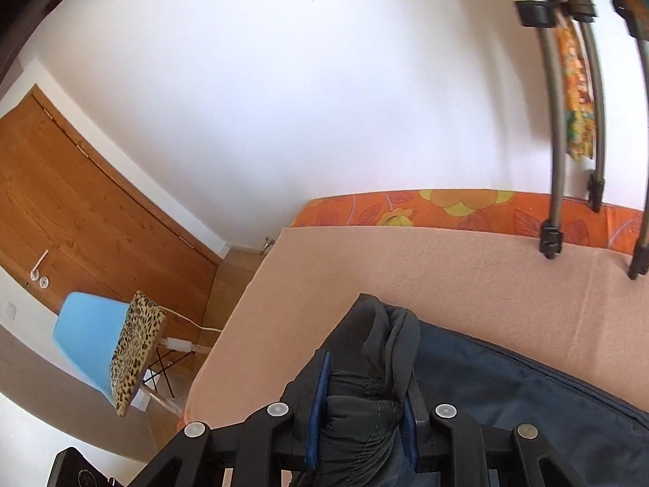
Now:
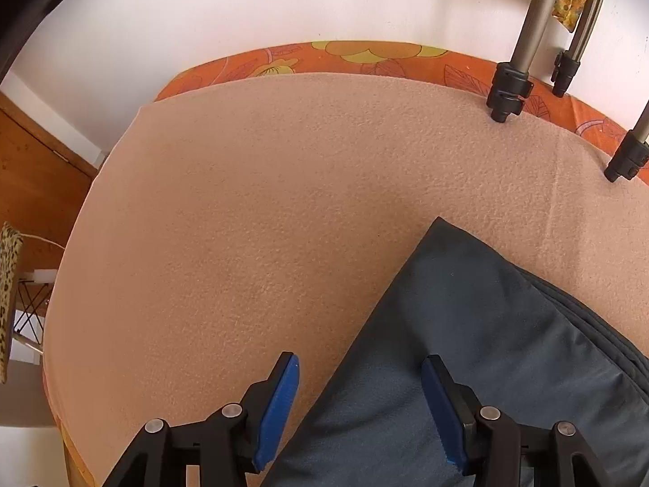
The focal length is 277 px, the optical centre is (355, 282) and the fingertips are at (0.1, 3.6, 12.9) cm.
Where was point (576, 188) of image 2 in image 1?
[600, 298]
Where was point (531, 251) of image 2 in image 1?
[563, 353]
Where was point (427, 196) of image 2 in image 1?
[502, 326]
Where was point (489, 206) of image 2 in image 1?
[539, 327]
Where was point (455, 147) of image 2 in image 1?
[521, 288]
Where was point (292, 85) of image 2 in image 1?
[413, 238]
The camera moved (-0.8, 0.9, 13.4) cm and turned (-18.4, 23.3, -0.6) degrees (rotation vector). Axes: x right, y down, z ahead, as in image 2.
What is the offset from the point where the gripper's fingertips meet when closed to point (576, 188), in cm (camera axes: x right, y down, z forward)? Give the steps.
Same point in image 1: (600, 298)
Lens distortion: too large to triangulate
Depth by eye ≈ 14.7 cm
Right of the camera ≈ 16.3 cm
Down from the camera ≈ -7.0 cm
Offset = (right, down, depth) − fingertips = (16.3, -7.0, 14.7) − (0.1, 3.6, 12.9) = (16.2, -10.6, 1.8) cm
Would closing now pinch that exact spot? no
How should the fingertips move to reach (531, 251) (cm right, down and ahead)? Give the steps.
Same point in image 1: (563, 353)
Lens distortion: too large to triangulate
Depth by eye ≈ 14.5 cm
Right of the camera ≈ 10.8 cm
Down from the camera ≈ -2.0 cm
Offset = (right, down, depth) − fingertips = (10.8, -2.0, 14.5) − (0.1, 3.6, 12.9) = (10.7, -5.6, 1.6) cm
Would closing now pinch that exact spot? no
